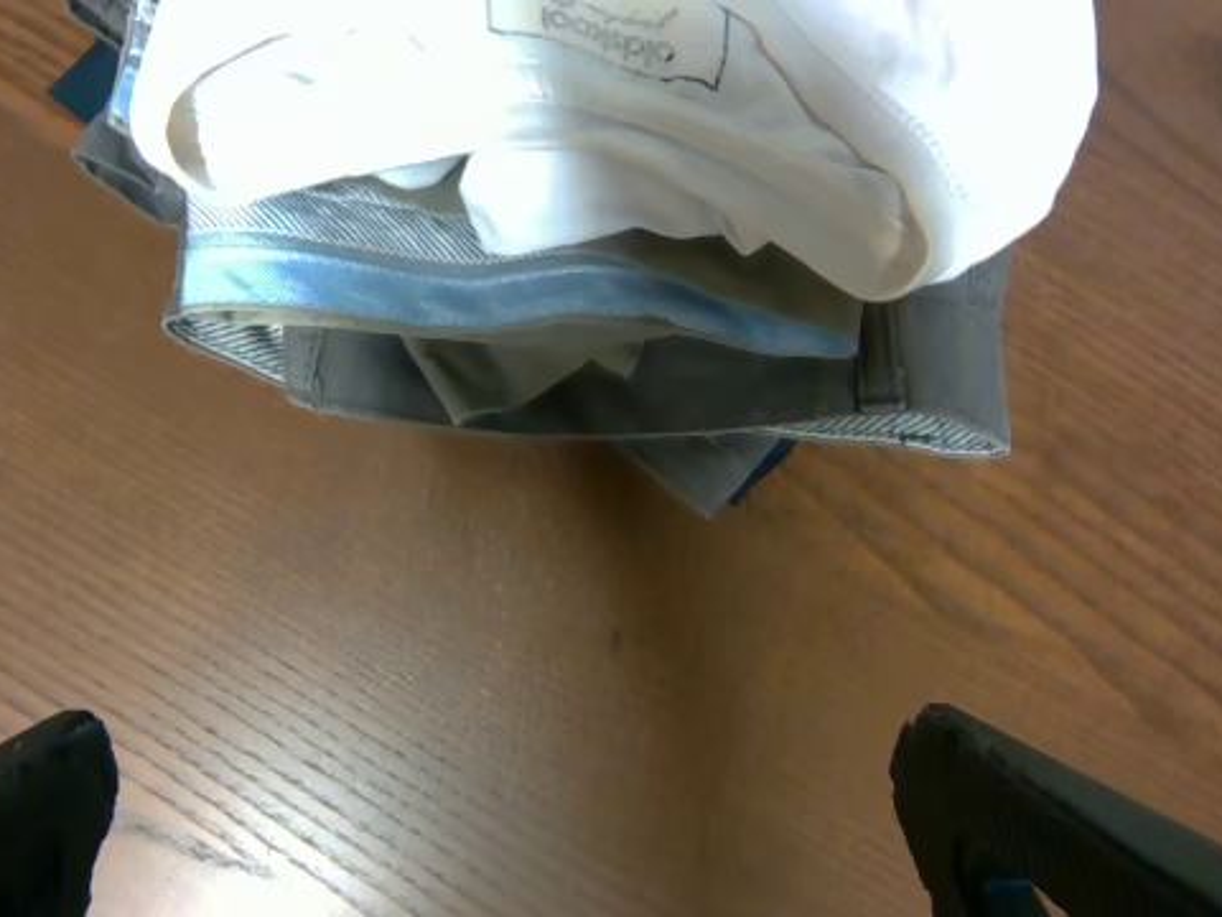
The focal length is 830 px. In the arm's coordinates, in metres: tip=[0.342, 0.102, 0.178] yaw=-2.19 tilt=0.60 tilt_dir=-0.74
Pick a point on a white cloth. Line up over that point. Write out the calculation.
White cloth: at (849, 131)
Going straight down, the gripper lands at: (453, 633)
Gap right in the image: about 0.087 m
Gap up in the image: about 0.125 m
Image right, in the arm's axes = (cos(yaw), sin(yaw)) = (cos(-2.19), sin(-2.19)) = (-0.580, -0.814)
Image up, in the arm's axes = (-sin(yaw), cos(yaw)) = (0.814, -0.580)
Move = gap right * image right + gap up * image up = 0.087 * (-0.580, -0.814) + 0.125 * (0.814, -0.580) = (0.051, -0.143) m
New position = tip + move = (0.342, 0.102) + (0.051, -0.143) = (0.393, -0.041) m
Distance to move = sqrt(0.051^2 + (-0.143)^2) = 0.152 m
Lined up already (within 0.02 m)? 0.152 >= 0.02, so no
